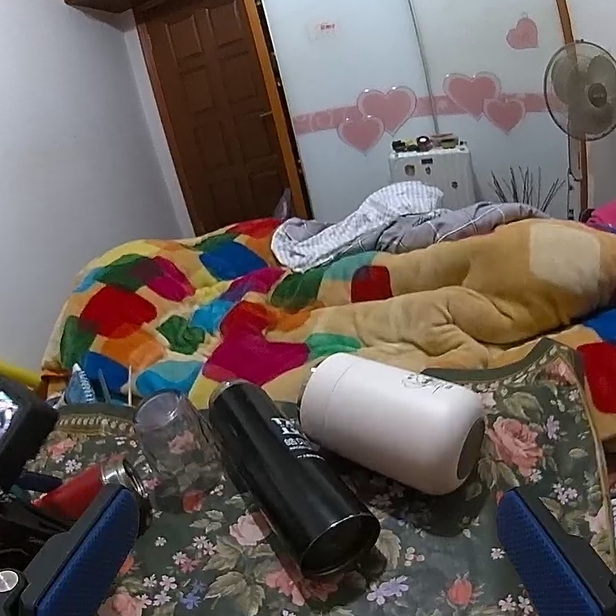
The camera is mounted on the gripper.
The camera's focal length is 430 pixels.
- If the photo were read like a map with north at the top, which of the black tumbler at (328, 530) or the white tumbler at (413, 427) would be further north?
- The white tumbler.
- Which way, right or left, should the robot turn its wrist to bring the white tumbler at (413, 427) to the middle of the picture?
- Right.
